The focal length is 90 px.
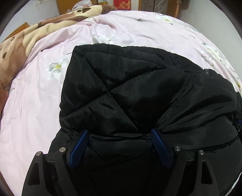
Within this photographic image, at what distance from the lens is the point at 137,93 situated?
0.096 metres

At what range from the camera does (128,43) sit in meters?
0.236

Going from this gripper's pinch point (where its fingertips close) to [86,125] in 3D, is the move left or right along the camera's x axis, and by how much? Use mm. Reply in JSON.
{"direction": "left", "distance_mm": 41}

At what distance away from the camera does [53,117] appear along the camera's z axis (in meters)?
0.154

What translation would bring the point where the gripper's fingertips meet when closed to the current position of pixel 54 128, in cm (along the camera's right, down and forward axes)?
(-12.7, 1.1, 1.5)

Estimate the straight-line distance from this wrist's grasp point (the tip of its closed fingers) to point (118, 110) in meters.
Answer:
0.041

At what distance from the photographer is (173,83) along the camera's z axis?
0.302 feet

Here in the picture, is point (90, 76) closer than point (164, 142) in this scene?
No

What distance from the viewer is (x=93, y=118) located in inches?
4.12

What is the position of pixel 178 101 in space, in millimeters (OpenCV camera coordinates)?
(71, -5, 97)

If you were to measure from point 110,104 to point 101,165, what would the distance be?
75mm

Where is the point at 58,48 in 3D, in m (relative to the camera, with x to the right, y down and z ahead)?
(-0.258, -0.241, 0.271)

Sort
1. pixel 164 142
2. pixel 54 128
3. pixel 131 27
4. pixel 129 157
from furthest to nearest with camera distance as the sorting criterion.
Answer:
pixel 131 27 → pixel 54 128 → pixel 129 157 → pixel 164 142

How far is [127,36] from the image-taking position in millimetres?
256

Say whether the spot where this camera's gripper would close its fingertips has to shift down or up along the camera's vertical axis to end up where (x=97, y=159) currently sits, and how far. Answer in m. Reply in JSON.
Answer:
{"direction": "down", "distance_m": 0.031}

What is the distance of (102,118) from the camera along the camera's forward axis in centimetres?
10.3

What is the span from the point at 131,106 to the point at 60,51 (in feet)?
1.152

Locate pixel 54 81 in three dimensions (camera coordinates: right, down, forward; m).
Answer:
(-0.161, -0.061, 0.186)

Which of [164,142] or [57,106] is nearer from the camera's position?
[164,142]

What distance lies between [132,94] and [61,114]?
10.3cm

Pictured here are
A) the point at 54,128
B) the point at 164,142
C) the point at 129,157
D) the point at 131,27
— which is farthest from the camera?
the point at 131,27

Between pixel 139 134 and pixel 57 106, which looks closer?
pixel 139 134

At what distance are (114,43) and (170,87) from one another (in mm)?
233

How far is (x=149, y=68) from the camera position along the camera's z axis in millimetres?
97

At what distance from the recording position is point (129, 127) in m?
0.103

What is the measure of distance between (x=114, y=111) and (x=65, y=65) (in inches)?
7.57

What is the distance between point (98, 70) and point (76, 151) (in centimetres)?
8.9
